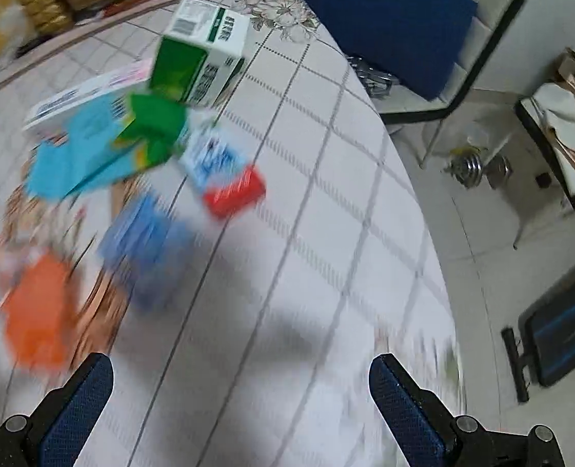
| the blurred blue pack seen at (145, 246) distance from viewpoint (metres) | 0.258 |
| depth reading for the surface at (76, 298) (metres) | 0.250 |
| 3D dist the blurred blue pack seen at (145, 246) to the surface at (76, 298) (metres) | 0.092 |
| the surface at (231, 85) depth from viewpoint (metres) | 0.332 |
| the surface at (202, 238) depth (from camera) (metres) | 0.269 |
